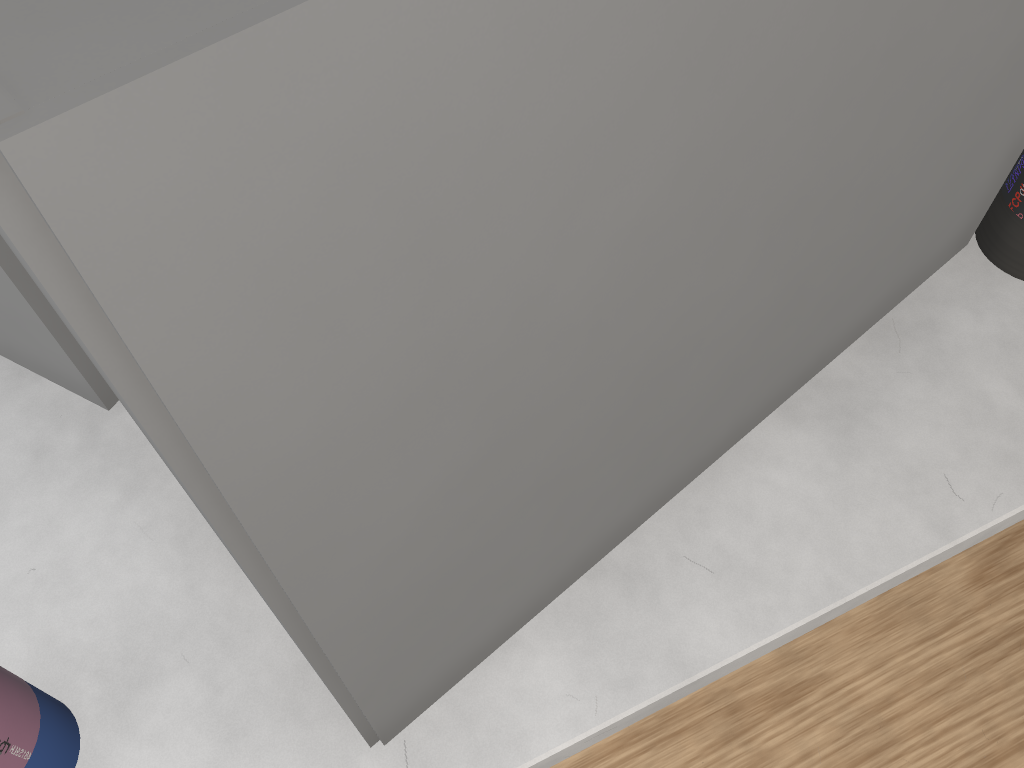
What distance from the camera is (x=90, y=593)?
0.447 meters

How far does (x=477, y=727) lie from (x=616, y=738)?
719 mm

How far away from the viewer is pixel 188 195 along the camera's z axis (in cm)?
13.7

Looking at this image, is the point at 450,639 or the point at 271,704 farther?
the point at 271,704

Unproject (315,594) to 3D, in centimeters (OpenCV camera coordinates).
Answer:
(-5.8, 6.2, 25.5)

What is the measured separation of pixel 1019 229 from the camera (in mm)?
533

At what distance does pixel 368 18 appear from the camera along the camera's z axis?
0.456ft

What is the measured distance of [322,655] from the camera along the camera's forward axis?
0.971 ft

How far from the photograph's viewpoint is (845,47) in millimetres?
262

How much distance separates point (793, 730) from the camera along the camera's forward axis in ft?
3.460

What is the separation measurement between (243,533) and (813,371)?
15.00 inches

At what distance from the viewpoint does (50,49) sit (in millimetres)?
124

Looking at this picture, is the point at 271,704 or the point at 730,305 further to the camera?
the point at 271,704

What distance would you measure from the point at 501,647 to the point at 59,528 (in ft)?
0.820

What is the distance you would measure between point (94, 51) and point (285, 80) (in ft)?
0.089

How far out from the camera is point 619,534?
444 mm

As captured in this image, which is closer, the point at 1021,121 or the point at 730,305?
the point at 730,305

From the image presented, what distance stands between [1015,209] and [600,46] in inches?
17.90

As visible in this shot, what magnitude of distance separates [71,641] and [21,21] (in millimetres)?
385

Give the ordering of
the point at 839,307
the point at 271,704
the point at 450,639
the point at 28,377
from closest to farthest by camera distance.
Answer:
the point at 450,639 < the point at 271,704 < the point at 839,307 < the point at 28,377

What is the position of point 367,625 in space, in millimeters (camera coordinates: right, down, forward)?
(-50, 83, 297)

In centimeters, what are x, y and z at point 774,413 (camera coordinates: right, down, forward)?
(15.2, 1.7, 50.0)

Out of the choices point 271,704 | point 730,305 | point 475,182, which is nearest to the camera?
point 475,182
